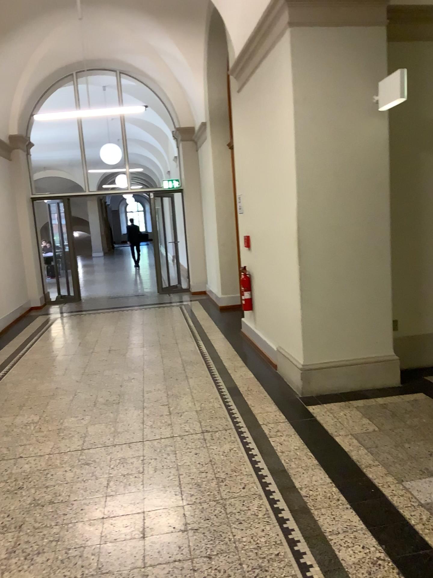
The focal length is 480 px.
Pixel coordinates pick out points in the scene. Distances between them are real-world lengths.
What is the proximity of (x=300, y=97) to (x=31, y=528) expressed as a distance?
324 cm

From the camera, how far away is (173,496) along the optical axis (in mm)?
2520

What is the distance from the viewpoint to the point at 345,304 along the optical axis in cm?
382

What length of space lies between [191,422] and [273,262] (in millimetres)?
1704

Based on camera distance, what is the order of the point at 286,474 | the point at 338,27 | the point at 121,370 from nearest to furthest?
the point at 286,474 < the point at 338,27 < the point at 121,370

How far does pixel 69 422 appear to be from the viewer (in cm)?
359

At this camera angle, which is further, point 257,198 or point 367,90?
point 257,198

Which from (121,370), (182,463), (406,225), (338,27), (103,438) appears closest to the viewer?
(182,463)

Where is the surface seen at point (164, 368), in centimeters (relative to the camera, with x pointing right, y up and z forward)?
(-52, -80, 475)

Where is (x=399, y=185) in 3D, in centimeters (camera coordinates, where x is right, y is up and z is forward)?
(156, 88, 412)

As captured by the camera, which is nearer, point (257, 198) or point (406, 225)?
point (406, 225)

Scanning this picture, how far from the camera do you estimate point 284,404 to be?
365 centimetres

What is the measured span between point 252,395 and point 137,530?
5.75 ft

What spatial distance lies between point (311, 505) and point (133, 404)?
6.23 feet

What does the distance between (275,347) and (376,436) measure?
5.16 ft

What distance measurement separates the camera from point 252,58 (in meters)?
4.33

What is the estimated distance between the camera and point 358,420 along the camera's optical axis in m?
3.28

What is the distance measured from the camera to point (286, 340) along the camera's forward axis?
4.15 m

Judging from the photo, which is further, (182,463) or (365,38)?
(365,38)

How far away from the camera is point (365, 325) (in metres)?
3.88

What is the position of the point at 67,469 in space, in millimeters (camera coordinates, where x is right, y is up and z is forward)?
(-903, -1099, 2887)

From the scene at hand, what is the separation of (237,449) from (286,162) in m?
2.13

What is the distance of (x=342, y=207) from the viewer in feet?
12.2
